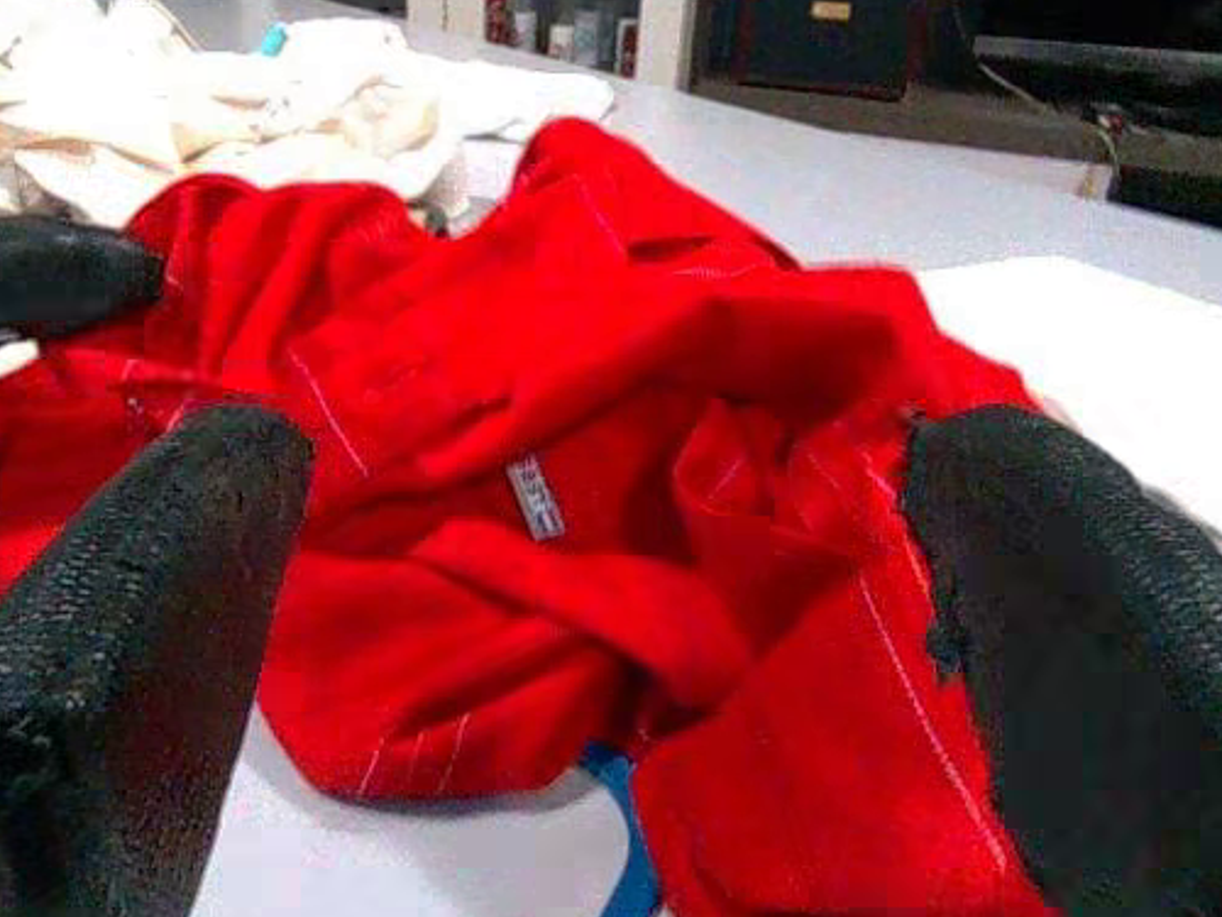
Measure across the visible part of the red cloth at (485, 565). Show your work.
Physical span: about 15.5 cm
Opposite edges: (384, 799), (656, 171)
Span in the image = sqrt((656 - 384)^2 + (799 - 171)^2) = 684 px
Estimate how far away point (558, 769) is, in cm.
19.2
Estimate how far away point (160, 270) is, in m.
0.24
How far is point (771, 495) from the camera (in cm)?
17.8
